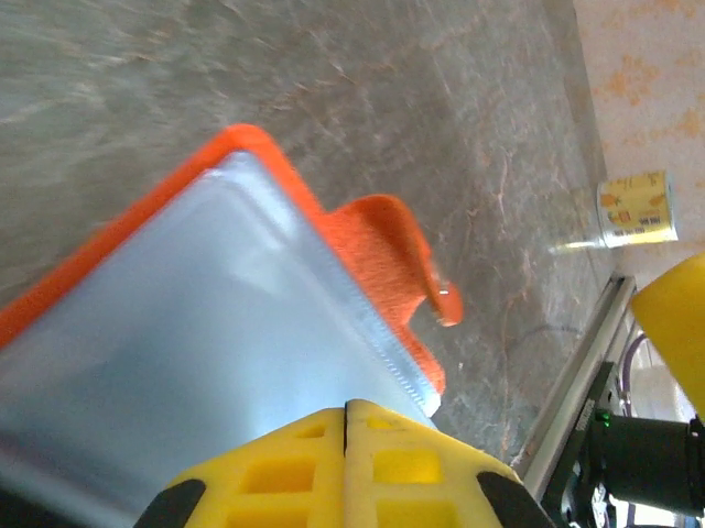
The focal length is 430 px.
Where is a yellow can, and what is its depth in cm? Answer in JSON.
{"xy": [638, 209], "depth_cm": 43.5}
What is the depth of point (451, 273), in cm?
21.6
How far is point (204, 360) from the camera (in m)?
0.106
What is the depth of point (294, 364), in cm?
12.3
